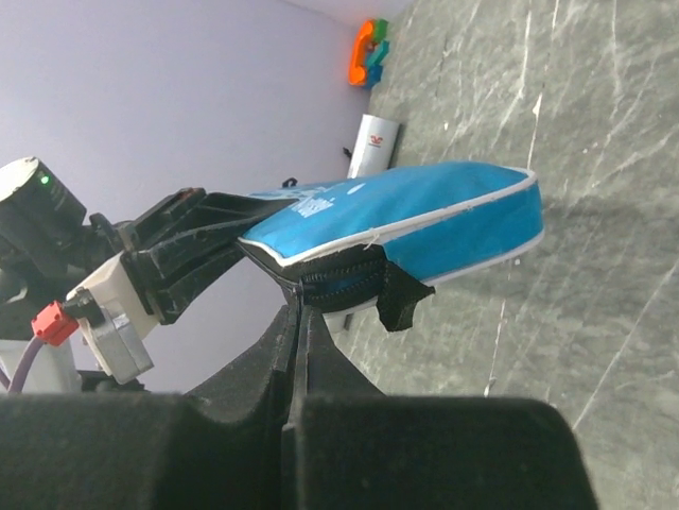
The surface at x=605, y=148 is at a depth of 39.9 centimetres.
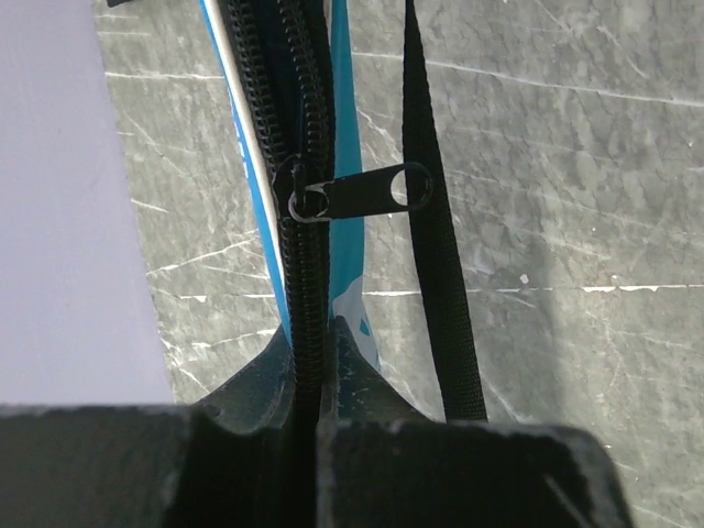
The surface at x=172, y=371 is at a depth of 60.2 centimetres.
